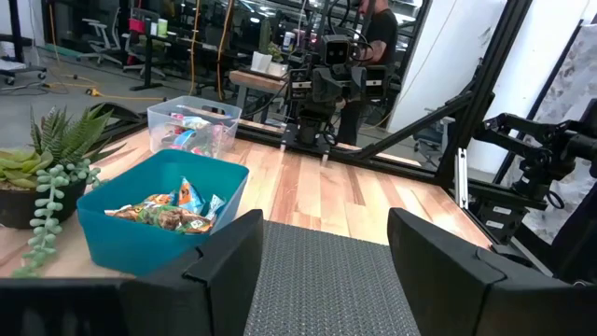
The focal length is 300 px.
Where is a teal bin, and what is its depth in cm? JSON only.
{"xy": [133, 246], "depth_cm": 27.7}
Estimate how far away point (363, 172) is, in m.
0.738
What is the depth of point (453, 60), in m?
3.888
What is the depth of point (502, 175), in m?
3.229
